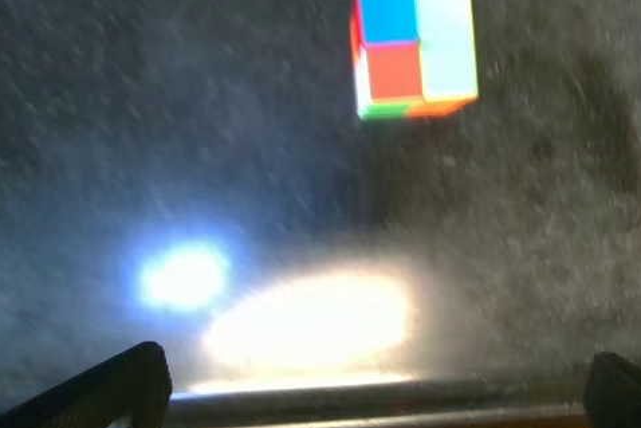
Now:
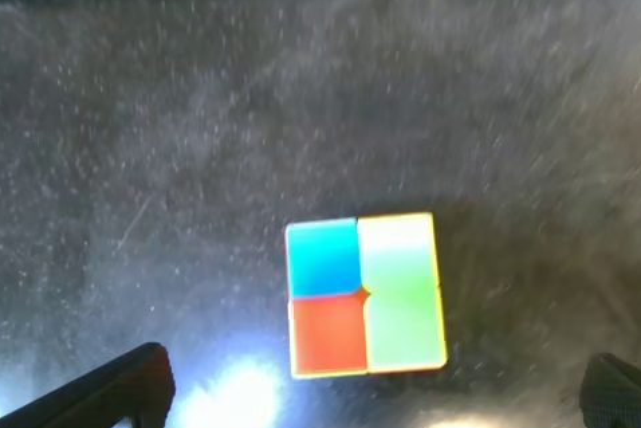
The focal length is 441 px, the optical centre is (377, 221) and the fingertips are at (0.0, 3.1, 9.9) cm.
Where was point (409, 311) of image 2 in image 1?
[453, 55]
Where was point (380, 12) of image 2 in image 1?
out of view
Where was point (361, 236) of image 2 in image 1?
out of view
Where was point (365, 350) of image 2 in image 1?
[421, 84]
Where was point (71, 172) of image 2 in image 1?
out of view
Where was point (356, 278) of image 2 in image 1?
[413, 30]
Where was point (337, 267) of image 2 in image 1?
[399, 20]
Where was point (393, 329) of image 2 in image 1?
[441, 68]
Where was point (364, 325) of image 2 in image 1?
[419, 66]
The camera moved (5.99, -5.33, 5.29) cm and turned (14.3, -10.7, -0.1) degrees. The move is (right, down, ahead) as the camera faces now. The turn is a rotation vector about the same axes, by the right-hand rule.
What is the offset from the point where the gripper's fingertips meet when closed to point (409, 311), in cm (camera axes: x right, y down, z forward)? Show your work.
Same point in image 1: (453, 55)
Lens distortion: small
Corrected for the turn = (453, 55) rotated by (-14.3, 10.7, 0.1) degrees = (535, 168)
Parallax in y = 168 − 311 = -143 px
Pixels from centre = 168 − 221 = -53 px
Depth = (focal length × move down − pixels from centre × move ahead) / parallax = (441 × (-5.33) − (-53) × 5.29) / (-143) = (-2350.53 − (-280.37)) / (-143) = -2070.16 / (-143) = 14.5 cm
Right of the camera = (x − centre x) × depth / focal length = (409 − 377) × 14.5 / 441 = 1.1 cm
Down from the camera = (y − centre y) × depth / focal length = (311 − 221) × 14.5 / 441 = 3.0 cm
From the fingertips = (right, down, depth) − fingertips = (1.1, 3.0, 14.5) − (0.0, 3.1, 9.9) = (1.1, -0.1, 4.6) cm
Would closing now pinch that exact spot? no
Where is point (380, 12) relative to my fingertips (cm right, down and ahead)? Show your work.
Same point in image 1: out of view, so can't triangulate
Depth by eye ≈ 22.0 cm
Right of the camera = (x − centre x) × depth / focal length = (380 − 377) × 22.0 / 441 = 0.1 cm
Down from the camera = (y − centre y) × depth / focal length = (12 − 221) × 22.0 / 441 = -10.4 cm
From the fingertips = (right, down, depth) − fingertips = (0.1, -10.4, 22.0) − (0.0, 3.1, 9.9) = (0.1, -13.5, 12.1) cm
Would closing now pinch that exact spot? no
